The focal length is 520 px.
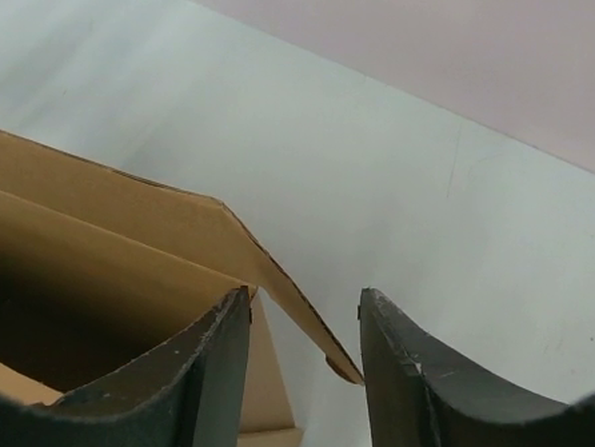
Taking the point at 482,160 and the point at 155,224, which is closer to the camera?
the point at 155,224

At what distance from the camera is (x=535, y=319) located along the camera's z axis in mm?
344

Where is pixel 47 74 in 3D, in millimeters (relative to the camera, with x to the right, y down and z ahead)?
(-251, -150, 529)

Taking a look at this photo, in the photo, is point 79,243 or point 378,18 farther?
point 378,18

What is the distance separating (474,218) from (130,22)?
39.9 cm

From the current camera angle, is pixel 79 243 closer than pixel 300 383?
Yes

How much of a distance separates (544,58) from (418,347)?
0.300m

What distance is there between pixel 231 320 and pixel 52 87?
488 millimetres

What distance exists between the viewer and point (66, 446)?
4.3 cm

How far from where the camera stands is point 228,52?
19.79 inches

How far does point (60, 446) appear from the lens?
43 mm

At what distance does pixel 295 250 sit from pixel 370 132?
0.120 metres

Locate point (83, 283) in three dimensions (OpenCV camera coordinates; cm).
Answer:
(-11.6, 3.3, 28.3)

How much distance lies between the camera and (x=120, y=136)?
1.561ft

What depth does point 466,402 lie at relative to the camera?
0.067 metres

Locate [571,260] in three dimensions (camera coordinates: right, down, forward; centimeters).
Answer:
(19.2, 2.6, 35.8)

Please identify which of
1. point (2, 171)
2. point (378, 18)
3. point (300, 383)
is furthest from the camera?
point (378, 18)

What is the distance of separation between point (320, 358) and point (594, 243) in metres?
0.209

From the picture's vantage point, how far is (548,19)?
30.8 centimetres

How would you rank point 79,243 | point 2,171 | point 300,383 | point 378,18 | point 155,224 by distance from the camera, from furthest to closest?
1. point 378,18
2. point 300,383
3. point 79,243
4. point 2,171
5. point 155,224

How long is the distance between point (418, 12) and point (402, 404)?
34.3 centimetres

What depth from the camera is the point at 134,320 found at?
301 mm

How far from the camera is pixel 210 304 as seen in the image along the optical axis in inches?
8.76
